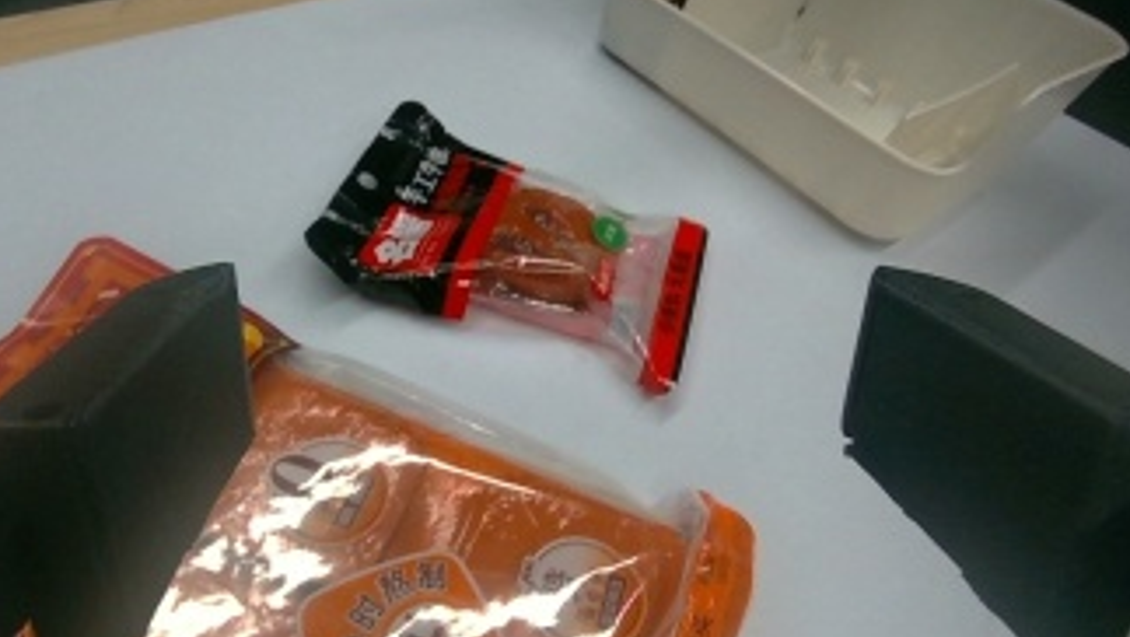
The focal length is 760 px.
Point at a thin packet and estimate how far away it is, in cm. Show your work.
Pixel: (446, 229)
Edges: (344, 178), (688, 326)
Size in pixels = √((688 − 344)² + (326 − 178)²) = 374 px
Actual size ≈ 15.3 cm
Distance = focal length × actual size / size in pixels = 760 × 15.3 / 374 = 31.1 cm
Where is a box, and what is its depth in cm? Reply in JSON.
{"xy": [879, 61], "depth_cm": 45.7}
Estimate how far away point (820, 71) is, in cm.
48.1
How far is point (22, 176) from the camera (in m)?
0.310
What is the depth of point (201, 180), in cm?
32.6
